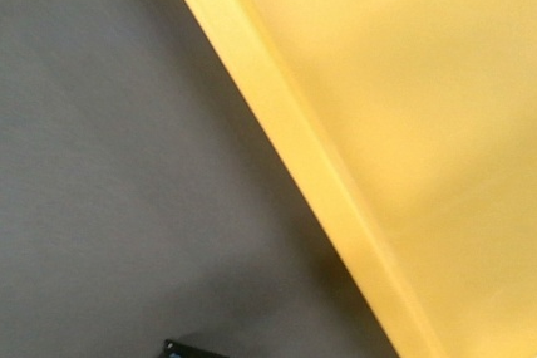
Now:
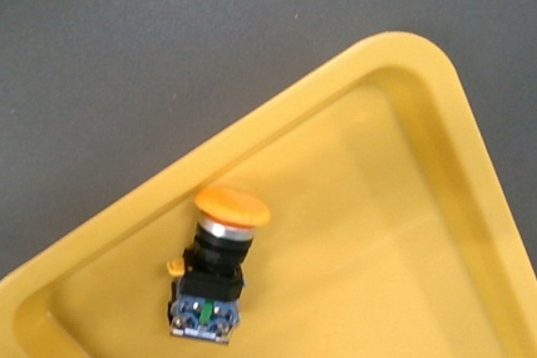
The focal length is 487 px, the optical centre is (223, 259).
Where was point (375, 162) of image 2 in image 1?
out of view
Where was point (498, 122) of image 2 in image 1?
out of view
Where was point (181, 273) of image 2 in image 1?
out of view
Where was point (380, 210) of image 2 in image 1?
out of view
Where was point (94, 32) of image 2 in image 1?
out of view
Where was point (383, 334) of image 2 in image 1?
out of view
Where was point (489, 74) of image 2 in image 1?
out of view
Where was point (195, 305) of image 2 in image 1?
out of view
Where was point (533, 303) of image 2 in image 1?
out of view
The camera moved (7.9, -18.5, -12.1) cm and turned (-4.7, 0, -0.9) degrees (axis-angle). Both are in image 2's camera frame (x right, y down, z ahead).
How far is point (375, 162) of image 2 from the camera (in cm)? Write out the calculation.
Same point in image 1: out of view, so can't triangulate
Depth ≈ 26.1 cm
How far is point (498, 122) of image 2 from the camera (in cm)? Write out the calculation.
Same point in image 1: out of view, so can't triangulate
Depth ≈ 26.5 cm
